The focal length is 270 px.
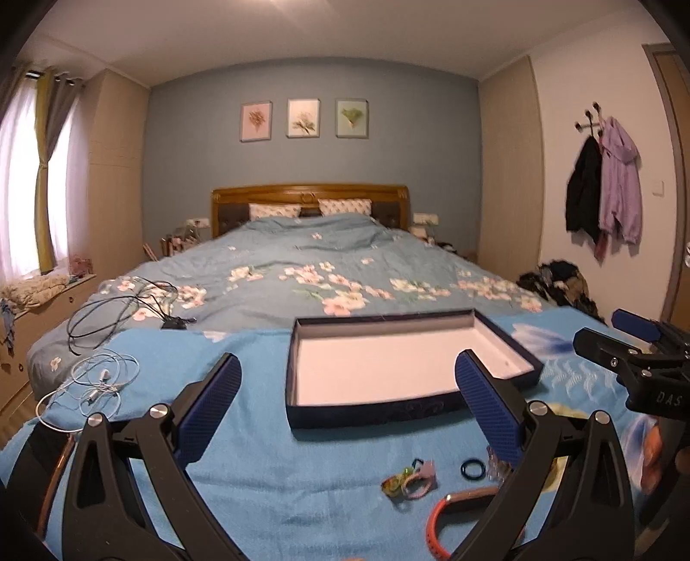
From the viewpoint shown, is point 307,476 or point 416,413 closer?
point 307,476

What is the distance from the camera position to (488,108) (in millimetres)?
2021

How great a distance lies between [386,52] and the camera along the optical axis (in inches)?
72.07

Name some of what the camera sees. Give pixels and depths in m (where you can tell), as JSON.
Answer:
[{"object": "flowered quilt", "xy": [327, 268]}, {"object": "dark ring", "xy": [472, 467]}, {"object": "dark blue box", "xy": [405, 410], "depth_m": 0.223}, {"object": "orange bangle", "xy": [457, 516]}]

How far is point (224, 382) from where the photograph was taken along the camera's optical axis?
0.296 ft

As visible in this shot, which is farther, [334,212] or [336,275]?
[334,212]

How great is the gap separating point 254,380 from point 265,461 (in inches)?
4.66

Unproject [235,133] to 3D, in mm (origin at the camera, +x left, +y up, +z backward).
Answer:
(1059, 1375, -2075)

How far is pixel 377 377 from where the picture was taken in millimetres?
298

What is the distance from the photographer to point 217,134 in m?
2.054

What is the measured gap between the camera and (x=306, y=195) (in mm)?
2224

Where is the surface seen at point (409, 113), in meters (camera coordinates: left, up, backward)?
(-0.601, 1.603, -2.167)

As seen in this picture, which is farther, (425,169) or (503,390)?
(425,169)

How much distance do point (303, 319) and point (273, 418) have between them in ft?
0.574

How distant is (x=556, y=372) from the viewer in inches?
10.51

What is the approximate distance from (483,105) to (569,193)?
60.63 inches

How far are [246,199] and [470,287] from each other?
198.6 centimetres

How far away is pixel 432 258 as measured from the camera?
131.3cm
